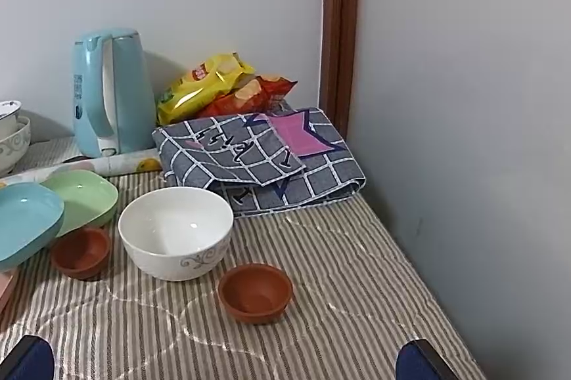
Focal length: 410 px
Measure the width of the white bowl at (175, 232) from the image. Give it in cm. Best guess: 11.7 centimeters.
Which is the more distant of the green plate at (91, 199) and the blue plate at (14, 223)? The green plate is farther.
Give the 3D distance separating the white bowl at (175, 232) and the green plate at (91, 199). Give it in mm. Close to 164 millimeters.
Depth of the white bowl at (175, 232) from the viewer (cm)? Close to 46.3 centimeters.
